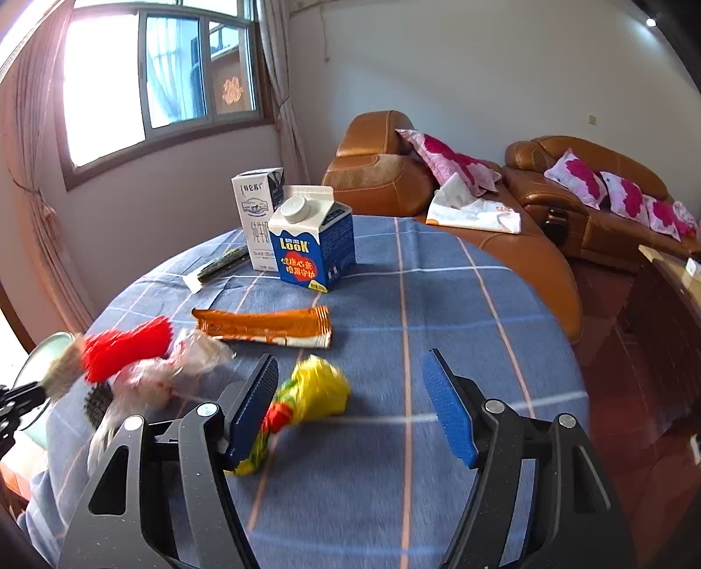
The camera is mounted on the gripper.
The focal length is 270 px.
Depth check: which is nearer the camera, the spot at pixel <473, 250> or the spot at pixel <481, 103>?
spot at pixel <473, 250>
Is the spot at pixel <200, 336> further back in the scene than the spot at pixel <492, 157>? Yes or no?
no
When you look at this photo, can you tell me which of the two, the spot at pixel <449, 384> or the spot at pixel <222, 109>, is positioned farther away from the camera that took it?
spot at pixel <222, 109>
How far does the camera sit from the spot at pixel <483, 310>, in cm?
23.9
